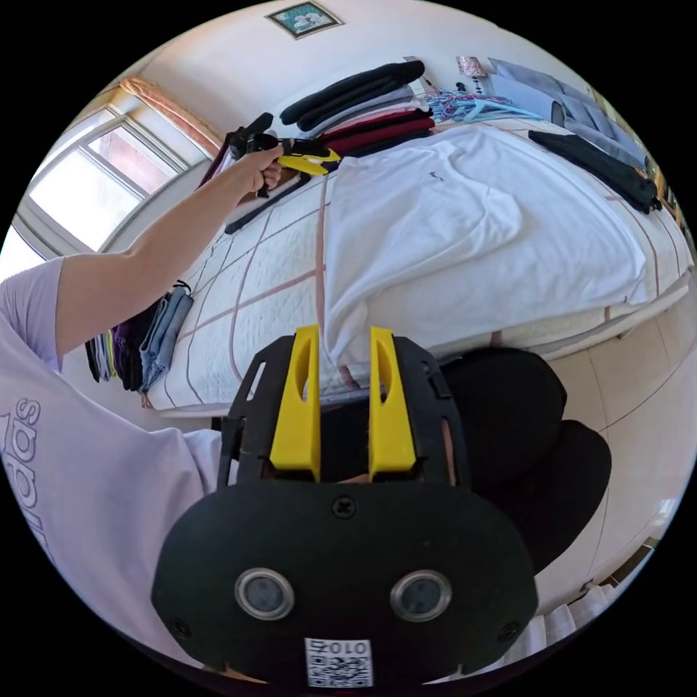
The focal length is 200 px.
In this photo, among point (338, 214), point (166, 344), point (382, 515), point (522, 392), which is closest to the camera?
point (382, 515)

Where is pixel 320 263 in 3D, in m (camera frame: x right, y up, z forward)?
(-0.042, 0.140, 0.288)

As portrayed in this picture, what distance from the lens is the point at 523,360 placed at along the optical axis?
17.9 cm

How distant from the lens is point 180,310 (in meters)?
0.538

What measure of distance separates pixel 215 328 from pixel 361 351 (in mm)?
346

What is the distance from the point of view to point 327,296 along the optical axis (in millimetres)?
241

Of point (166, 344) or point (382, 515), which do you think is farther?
point (166, 344)

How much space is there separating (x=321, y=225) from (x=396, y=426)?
0.385 metres

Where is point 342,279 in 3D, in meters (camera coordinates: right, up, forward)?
(-0.007, 0.091, 0.230)

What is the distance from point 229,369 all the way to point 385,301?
309 millimetres

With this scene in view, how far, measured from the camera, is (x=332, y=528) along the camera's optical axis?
4.0 cm

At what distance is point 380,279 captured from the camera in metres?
0.212

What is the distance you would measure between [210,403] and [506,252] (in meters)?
0.630

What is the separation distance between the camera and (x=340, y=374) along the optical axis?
0.286m

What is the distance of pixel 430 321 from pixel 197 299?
0.702 metres

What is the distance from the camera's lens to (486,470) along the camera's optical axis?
149 mm

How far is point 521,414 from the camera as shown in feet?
0.502

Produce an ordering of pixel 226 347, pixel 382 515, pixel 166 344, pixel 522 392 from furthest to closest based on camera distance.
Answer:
pixel 166 344, pixel 226 347, pixel 522 392, pixel 382 515

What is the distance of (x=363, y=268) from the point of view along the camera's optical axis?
226mm

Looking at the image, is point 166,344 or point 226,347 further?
point 166,344

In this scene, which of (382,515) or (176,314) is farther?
(176,314)

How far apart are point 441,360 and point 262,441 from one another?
23.7 cm

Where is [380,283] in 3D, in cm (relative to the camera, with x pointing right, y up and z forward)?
(3.6, 7.8, 21.1)
